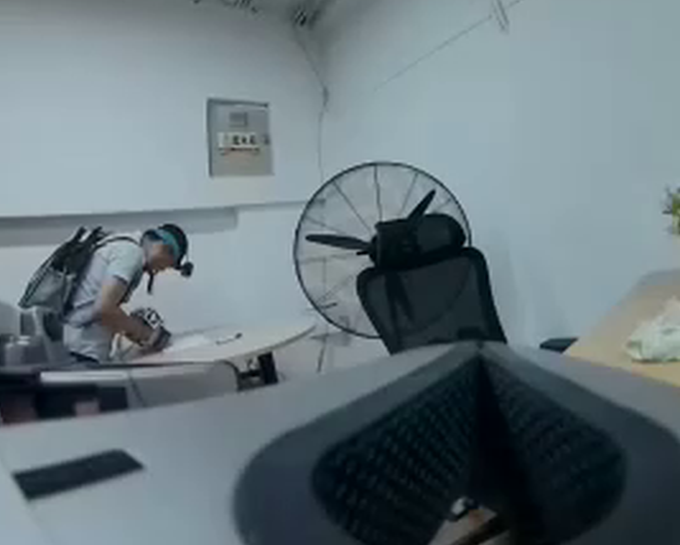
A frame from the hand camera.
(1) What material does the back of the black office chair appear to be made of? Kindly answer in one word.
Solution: Mesh
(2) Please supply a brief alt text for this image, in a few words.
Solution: Person working at a table in an office
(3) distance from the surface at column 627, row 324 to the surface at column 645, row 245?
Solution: 24 inches
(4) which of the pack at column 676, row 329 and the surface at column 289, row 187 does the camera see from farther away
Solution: the surface at column 289, row 187
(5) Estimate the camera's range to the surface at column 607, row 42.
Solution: 42 inches
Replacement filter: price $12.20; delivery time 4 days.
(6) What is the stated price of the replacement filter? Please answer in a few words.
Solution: $12.20
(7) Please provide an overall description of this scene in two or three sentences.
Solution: The photo shows a room with pale walls, where a person wearing a cap and a backpack leans over a table on the left. A large round fan stands near the corner behind a black office chair. A dark, perforated object and a pale surface fill much of the foreground.
